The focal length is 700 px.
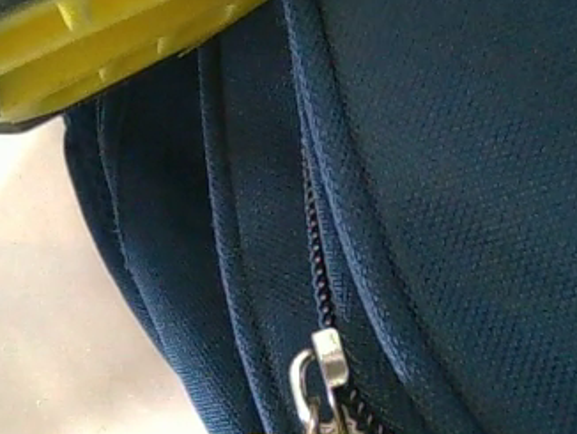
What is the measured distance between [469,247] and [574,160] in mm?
18

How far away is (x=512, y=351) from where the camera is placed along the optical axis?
3.57 inches

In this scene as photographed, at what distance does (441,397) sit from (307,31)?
5.2 cm

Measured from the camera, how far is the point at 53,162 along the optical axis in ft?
0.929

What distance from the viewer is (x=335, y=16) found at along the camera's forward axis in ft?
0.311

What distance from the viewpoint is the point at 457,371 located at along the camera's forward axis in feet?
0.300

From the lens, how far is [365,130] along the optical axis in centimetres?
9.5

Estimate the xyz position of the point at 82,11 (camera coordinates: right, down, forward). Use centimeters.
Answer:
(-2.0, -2.0, 6.8)

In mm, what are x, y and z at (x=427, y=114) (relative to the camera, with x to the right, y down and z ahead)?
(19, -14, 95)

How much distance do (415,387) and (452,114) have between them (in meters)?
0.037

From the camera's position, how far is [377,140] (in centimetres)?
9.5

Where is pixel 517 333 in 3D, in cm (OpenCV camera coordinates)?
(3.0, 1.5, 9.1)

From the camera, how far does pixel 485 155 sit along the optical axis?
94 millimetres

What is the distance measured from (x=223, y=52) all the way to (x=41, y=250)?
0.601ft

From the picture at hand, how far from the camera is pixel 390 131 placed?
0.095 meters

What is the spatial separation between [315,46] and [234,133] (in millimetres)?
37

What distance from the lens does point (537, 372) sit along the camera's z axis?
9.0 centimetres

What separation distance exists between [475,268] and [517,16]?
36mm
